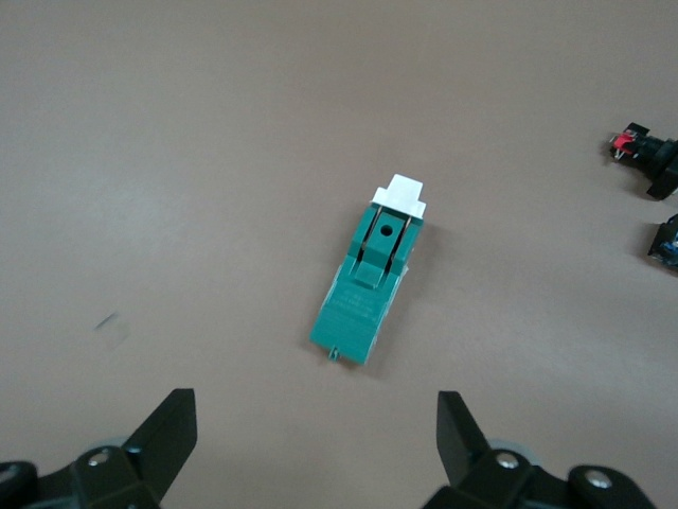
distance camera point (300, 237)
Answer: Approximately 344 millimeters.
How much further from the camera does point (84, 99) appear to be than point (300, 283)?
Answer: Looks like 62 millimeters.
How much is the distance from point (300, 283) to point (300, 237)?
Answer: Just about 40 millimeters.
